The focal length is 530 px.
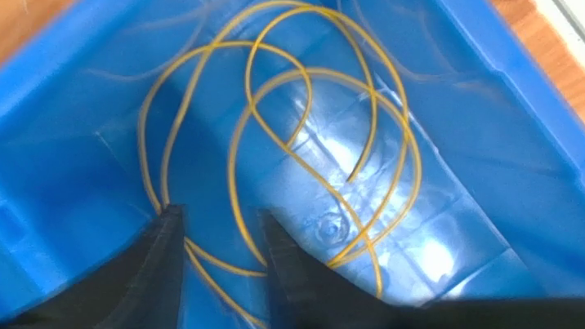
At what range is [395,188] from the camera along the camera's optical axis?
26.3 centimetres

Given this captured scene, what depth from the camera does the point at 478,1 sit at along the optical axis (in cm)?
14.7

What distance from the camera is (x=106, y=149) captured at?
0.248m

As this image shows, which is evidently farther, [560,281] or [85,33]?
[560,281]

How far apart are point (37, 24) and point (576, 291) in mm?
269

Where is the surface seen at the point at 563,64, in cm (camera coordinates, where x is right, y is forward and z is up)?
(12.6, 26.6, 4.8)

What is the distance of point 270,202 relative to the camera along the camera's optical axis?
0.260 metres

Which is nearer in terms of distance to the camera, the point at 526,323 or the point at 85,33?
the point at 526,323

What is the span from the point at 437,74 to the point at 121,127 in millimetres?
147

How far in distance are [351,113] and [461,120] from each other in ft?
0.208

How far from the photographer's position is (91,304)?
77 millimetres

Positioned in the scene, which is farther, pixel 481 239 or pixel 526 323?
pixel 481 239

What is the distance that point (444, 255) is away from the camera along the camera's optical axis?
0.268 meters

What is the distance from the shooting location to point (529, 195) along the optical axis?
19.6 cm

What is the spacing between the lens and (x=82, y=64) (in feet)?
0.501

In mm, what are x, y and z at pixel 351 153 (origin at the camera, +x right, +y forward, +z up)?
(27, 260, 5)

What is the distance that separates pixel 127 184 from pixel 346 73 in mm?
117
